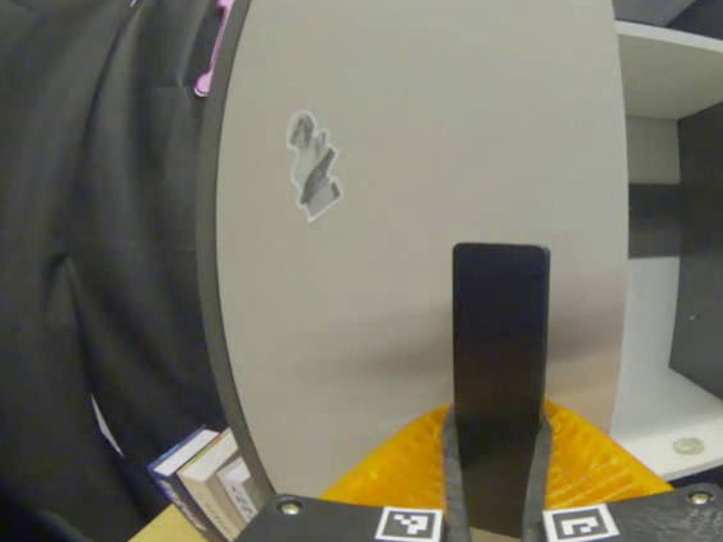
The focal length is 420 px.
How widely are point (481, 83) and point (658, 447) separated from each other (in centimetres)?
47.8

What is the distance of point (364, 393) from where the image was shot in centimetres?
23.3

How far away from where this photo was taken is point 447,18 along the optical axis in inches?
6.88

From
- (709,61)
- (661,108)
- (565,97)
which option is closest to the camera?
(565,97)

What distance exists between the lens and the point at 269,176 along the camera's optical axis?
258 millimetres

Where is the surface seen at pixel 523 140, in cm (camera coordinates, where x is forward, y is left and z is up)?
(16.9, -7.4, 6.9)

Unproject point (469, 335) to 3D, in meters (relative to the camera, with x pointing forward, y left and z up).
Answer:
(0.119, -0.031, -0.023)

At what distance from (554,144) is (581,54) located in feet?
0.186

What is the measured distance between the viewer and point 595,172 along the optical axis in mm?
158

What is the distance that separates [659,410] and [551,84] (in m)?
0.527

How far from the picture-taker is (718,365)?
15.50 inches

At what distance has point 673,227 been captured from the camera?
49.3cm

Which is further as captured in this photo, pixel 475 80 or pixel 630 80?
pixel 630 80

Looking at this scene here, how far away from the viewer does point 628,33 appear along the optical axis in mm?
223

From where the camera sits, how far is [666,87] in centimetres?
32.2

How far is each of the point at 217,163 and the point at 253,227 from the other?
67 millimetres

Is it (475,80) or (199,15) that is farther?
(199,15)

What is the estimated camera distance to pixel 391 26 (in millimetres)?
191

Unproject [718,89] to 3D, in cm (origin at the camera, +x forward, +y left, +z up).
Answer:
(28.6, -39.9, 22.9)

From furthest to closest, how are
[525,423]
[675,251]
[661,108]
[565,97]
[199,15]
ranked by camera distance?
[199,15], [675,251], [661,108], [565,97], [525,423]

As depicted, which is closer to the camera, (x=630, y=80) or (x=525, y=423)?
(x=525, y=423)

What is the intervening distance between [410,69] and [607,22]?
11.0 cm

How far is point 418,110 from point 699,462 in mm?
479
